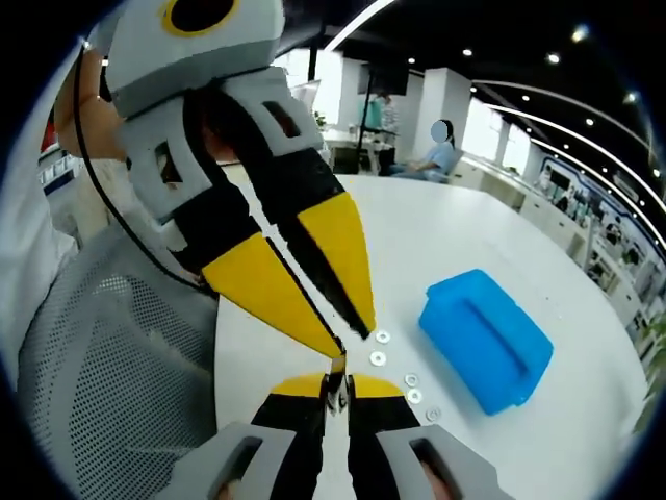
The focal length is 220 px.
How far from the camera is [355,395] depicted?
7.7 cm

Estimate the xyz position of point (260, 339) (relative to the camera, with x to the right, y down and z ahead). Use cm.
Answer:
(-8.1, 7.9, 21.7)

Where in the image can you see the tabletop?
[447, 251]

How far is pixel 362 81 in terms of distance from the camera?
1.355 m

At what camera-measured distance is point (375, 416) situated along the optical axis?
0.063 metres

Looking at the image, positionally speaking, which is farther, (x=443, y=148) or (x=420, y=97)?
(x=420, y=97)

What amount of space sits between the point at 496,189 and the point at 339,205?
359.5 centimetres

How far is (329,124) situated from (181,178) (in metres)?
4.426

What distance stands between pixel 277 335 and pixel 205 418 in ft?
0.392

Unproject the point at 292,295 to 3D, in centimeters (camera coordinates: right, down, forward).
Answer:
(-1.4, 1.0, 7.2)

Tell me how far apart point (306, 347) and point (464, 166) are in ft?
11.382

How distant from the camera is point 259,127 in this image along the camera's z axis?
6.1 centimetres

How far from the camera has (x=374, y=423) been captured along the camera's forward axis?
0.059m

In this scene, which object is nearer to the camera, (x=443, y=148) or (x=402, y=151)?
(x=443, y=148)

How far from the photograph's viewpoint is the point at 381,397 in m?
0.075

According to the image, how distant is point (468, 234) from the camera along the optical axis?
1.548ft

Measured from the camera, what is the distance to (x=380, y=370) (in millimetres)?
201

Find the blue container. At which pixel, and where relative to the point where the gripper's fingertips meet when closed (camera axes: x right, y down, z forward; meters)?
(484, 338), offset (0.192, 0.034, 0.106)

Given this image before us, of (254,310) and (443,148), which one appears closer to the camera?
(254,310)
